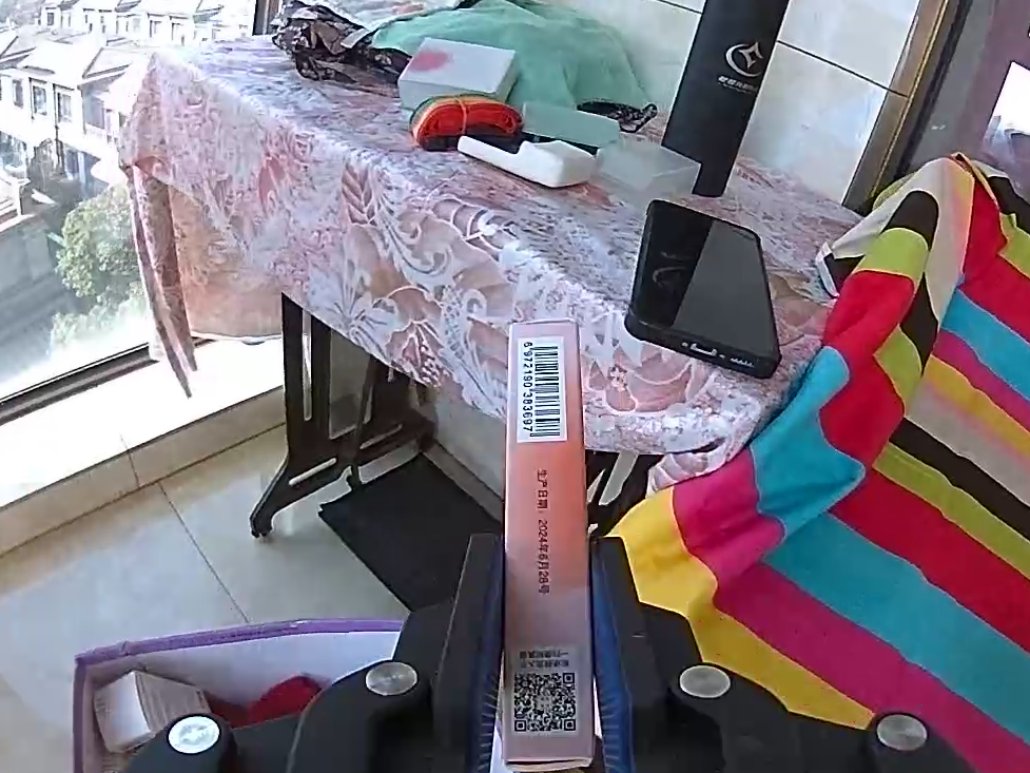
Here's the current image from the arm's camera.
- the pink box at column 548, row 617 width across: 1.6 centimetres
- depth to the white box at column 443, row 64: 50.8 centimetres
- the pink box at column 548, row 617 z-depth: 11.4 centimetres
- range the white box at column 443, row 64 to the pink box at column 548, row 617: 51.3 centimetres
